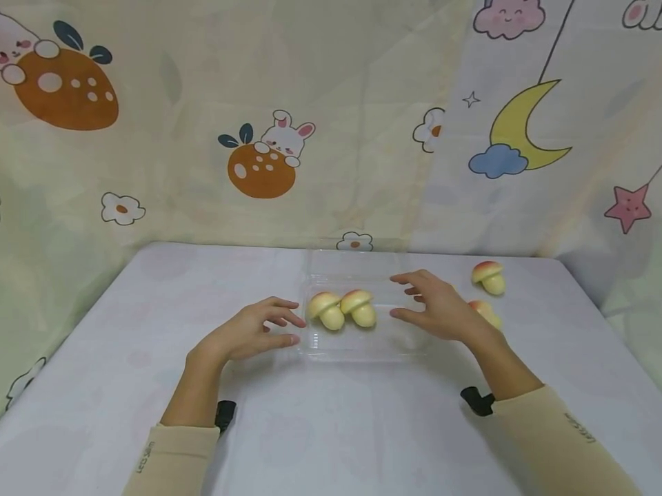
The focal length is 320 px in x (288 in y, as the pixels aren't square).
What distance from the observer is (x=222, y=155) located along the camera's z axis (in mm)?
613

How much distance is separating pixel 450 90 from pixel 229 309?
1.937ft

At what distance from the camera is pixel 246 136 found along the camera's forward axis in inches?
22.65

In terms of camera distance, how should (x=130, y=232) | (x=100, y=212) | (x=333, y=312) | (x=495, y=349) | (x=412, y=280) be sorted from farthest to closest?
(x=130, y=232) > (x=100, y=212) > (x=333, y=312) > (x=412, y=280) > (x=495, y=349)

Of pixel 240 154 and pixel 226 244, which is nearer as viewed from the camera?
pixel 240 154

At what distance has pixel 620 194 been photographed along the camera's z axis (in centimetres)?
62.0

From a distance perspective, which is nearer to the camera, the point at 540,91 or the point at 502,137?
the point at 540,91

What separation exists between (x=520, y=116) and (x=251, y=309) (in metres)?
0.574

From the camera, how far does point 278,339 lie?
1.585ft

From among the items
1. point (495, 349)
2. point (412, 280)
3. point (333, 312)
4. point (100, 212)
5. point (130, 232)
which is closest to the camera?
point (495, 349)

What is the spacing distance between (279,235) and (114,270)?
35.3 cm

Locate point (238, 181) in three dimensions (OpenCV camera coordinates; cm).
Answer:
(-18.4, -14.7, 64.6)

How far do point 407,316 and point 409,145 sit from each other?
14.05 inches

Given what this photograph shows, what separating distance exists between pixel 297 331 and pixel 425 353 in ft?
0.748

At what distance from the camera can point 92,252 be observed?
24.88 inches

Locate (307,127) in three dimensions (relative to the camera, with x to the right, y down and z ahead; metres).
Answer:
(-0.042, -0.233, 0.558)

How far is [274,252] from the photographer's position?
2.525ft

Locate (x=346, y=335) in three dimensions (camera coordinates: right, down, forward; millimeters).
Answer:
(28, 178, 587)

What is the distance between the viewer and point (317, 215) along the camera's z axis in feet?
2.359

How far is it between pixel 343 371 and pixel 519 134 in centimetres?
55.3

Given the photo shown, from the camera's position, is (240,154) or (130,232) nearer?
(240,154)

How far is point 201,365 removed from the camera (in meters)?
0.405

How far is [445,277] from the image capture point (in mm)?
707
